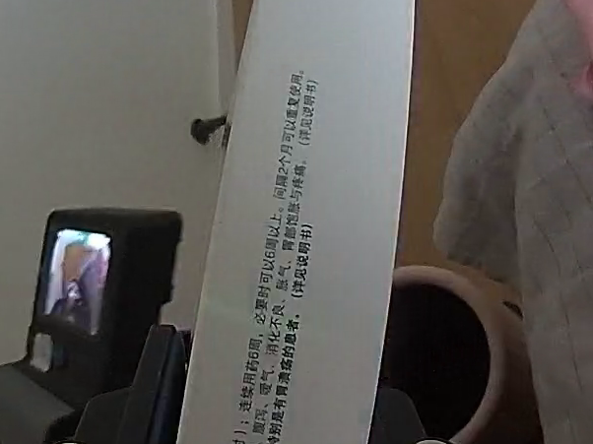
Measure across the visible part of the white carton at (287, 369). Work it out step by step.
Real size ≈ 2.5 cm
Edge pixels: (192, 353), (376, 384)
Size in the image = √((376 − 192)² + (384 − 353)²) = 187 px
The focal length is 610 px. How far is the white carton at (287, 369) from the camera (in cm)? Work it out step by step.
Depth = focal length × real size / size in the image = 610 × 2.5 / 187 = 8.2 cm
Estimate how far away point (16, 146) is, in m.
0.70
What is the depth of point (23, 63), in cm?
74.9
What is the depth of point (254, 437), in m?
0.07
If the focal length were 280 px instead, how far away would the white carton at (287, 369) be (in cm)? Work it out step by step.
Depth = focal length × real size / size in the image = 280 × 2.5 / 187 = 3.7 cm
